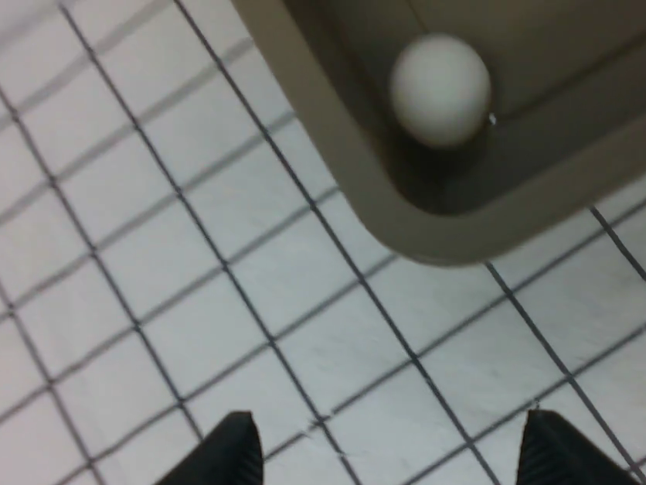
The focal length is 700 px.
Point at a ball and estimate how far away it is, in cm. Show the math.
Location: (441, 80)
Opposite edges: (401, 51), (479, 129)
Span in the image = √((479 − 401)² + (129 − 51)²) = 110 px
Actual span ≈ 4.4 cm
Depth = focal length × actual span ÷ span in the image = 700 × 4.4 ÷ 110 = 28.0 cm
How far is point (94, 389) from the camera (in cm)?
30.7
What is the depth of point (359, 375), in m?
0.290
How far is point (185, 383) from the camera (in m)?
0.301
